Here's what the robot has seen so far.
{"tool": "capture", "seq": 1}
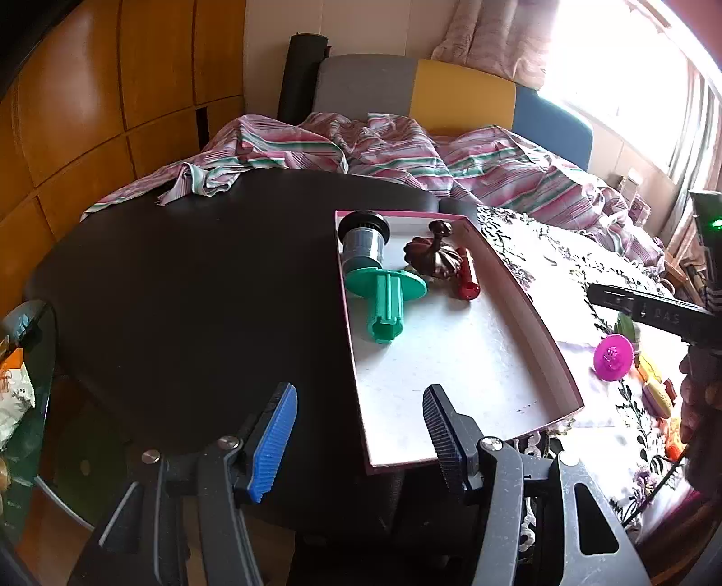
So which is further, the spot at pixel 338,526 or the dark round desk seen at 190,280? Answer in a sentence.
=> I think the dark round desk seen at 190,280.
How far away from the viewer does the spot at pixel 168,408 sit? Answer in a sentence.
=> It's 7 inches away.
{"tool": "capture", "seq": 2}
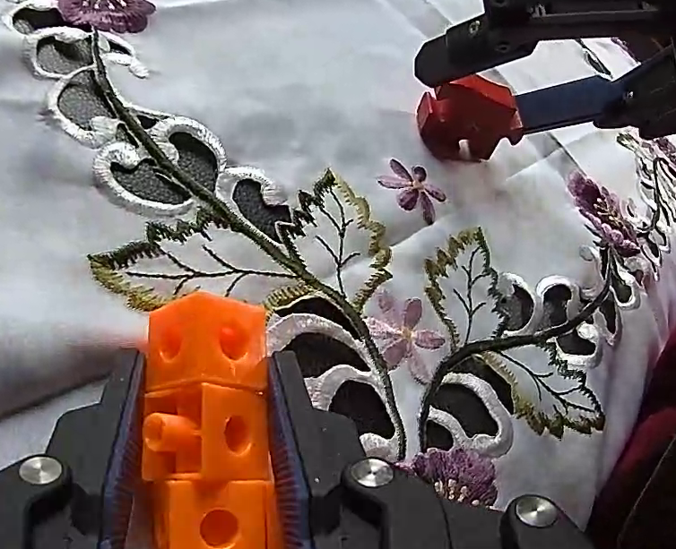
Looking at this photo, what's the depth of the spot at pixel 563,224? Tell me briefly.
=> 10 inches or so.
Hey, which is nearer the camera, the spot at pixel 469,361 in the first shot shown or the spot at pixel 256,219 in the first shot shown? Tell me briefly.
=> the spot at pixel 469,361 in the first shot shown
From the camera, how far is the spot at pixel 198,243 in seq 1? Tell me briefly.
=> About 13 inches from the camera.
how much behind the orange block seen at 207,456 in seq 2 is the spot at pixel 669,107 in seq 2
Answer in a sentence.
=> The spot at pixel 669,107 in seq 2 sits 4 inches further back.
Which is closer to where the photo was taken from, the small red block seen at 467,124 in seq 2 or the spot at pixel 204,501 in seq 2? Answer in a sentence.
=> The spot at pixel 204,501 in seq 2 is closer to the camera.
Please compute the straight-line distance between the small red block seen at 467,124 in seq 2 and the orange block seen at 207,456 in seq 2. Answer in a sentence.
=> It's about 7 inches.
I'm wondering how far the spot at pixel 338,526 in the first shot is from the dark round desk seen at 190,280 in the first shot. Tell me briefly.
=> 12 inches
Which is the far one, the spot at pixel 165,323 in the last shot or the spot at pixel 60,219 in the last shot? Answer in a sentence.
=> The spot at pixel 60,219 in the last shot is the more distant one.
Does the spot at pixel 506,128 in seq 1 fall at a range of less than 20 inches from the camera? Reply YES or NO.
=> NO.
